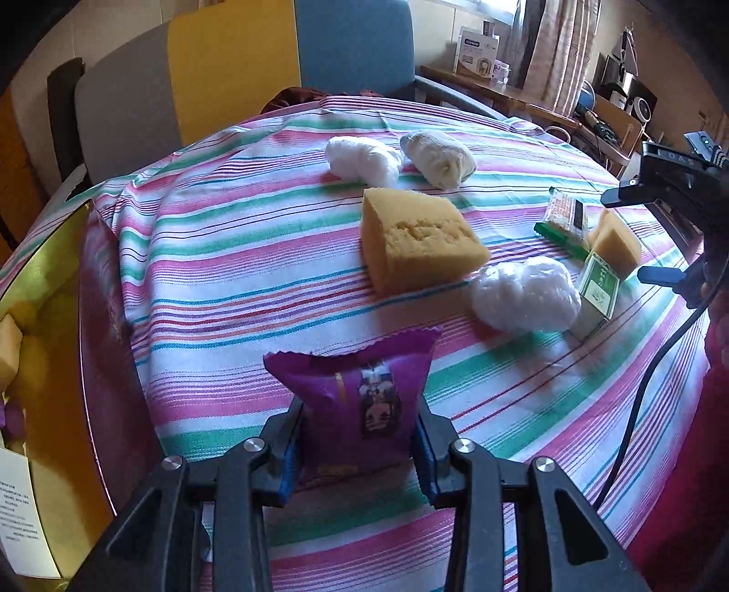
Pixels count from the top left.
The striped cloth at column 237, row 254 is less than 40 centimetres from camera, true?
Yes
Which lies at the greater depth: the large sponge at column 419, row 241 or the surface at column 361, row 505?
the large sponge at column 419, row 241
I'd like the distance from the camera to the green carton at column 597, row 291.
Maybe 13.5 centimetres.
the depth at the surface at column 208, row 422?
The camera is 10.9 centimetres from the surface at column 208, row 422.
